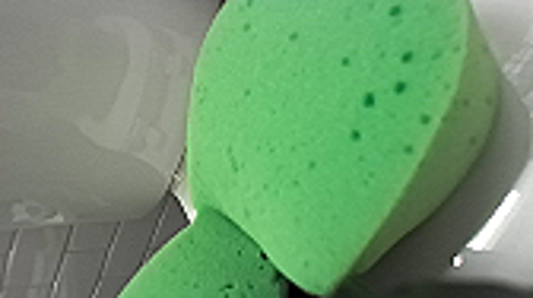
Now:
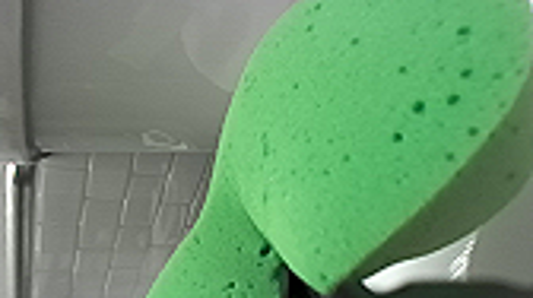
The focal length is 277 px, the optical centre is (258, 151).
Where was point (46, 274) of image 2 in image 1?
out of view
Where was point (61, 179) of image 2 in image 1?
out of view
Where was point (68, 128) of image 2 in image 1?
out of view
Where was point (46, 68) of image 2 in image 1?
out of view
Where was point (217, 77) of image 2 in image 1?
[23, 132]
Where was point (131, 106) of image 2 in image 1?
out of view
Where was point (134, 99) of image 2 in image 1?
out of view
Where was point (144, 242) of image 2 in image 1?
out of view
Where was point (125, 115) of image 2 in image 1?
out of view
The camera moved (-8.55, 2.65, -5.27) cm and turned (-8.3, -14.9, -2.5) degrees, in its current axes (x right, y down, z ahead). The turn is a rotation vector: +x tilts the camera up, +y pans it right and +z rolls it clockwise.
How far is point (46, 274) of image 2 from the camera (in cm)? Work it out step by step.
In image 1: out of view, so can't triangulate
Depth by eye ~ 68.0 cm
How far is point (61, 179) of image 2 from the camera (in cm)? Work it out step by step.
In image 1: out of view, so can't triangulate
Depth by eye ~ 56.6 cm
